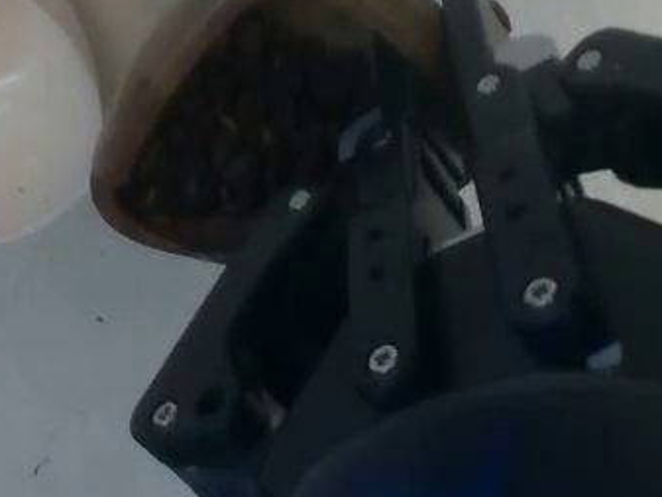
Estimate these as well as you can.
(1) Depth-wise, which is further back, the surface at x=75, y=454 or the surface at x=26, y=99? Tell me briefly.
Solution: The surface at x=75, y=454, I'd say.
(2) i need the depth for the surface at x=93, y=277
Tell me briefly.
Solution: 49.5 centimeters, roughly.
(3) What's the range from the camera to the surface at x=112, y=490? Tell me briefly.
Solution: I'd say 59.8 centimeters.
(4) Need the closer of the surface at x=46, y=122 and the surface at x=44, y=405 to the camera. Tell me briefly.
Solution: The surface at x=46, y=122 is closer to the camera.
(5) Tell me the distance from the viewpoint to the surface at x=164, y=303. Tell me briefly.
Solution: Maybe 50.6 centimeters.
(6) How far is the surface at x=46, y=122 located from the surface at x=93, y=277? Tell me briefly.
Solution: Just about 10.5 centimeters.
